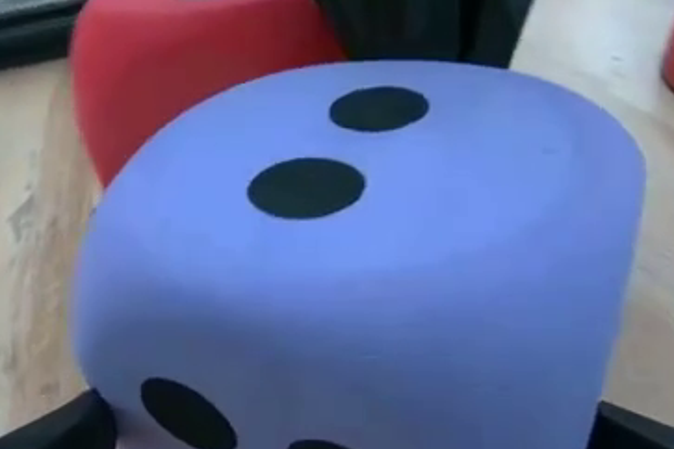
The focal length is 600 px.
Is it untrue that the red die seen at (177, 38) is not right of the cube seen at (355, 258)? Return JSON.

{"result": "no"}

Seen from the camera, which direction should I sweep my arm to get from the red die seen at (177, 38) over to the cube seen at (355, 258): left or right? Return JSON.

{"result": "right"}

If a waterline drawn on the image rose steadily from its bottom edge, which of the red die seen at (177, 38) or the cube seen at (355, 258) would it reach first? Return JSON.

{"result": "the cube"}

